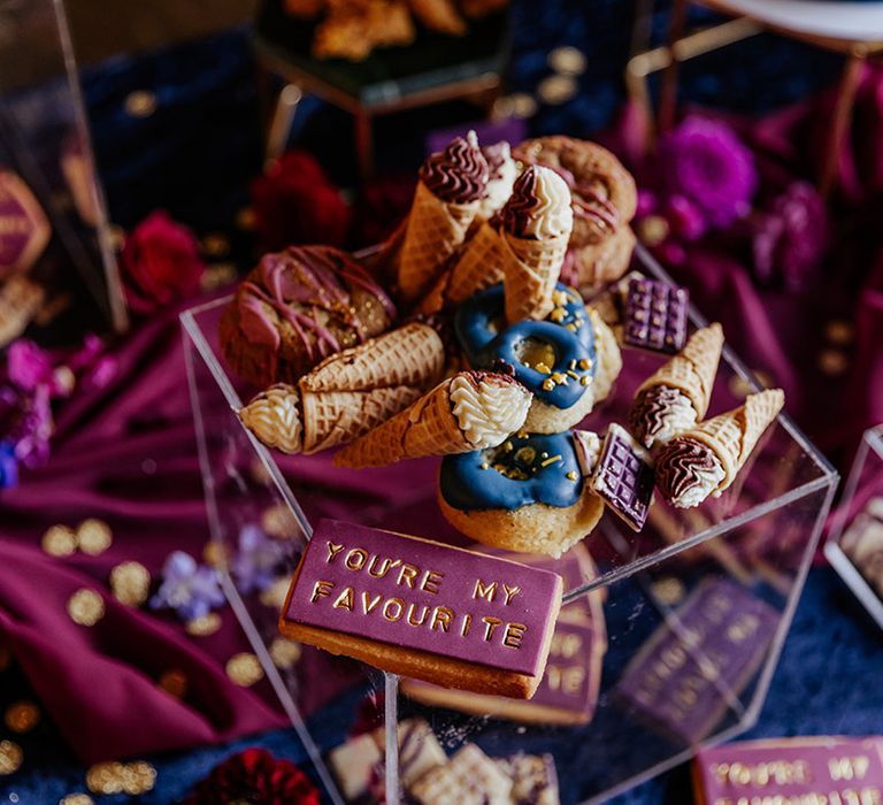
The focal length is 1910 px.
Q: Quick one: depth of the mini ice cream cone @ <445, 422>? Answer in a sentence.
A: The mini ice cream cone @ <445, 422> sits about 0.643 meters away.
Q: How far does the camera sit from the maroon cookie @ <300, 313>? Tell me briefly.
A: 0.700 meters or so.
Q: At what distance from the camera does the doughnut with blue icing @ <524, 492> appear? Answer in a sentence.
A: The camera is 0.674 meters from the doughnut with blue icing @ <524, 492>.
